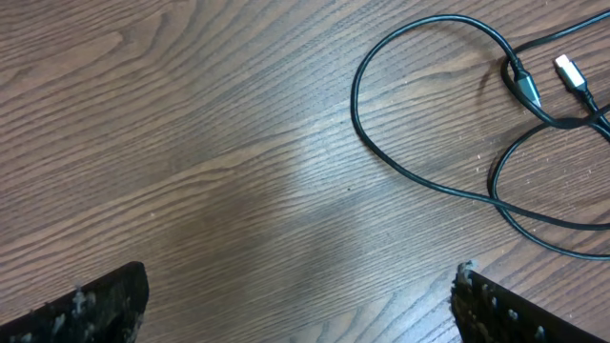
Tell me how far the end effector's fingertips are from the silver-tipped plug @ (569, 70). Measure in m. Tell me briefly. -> The gap from the gripper tips to the silver-tipped plug @ (569, 70) is around 0.29 metres.
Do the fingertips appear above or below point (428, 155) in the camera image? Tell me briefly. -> The fingertips appear below point (428, 155) in the camera image.
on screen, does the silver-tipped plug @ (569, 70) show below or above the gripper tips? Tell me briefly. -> The silver-tipped plug @ (569, 70) appears above the gripper tips in the shot.
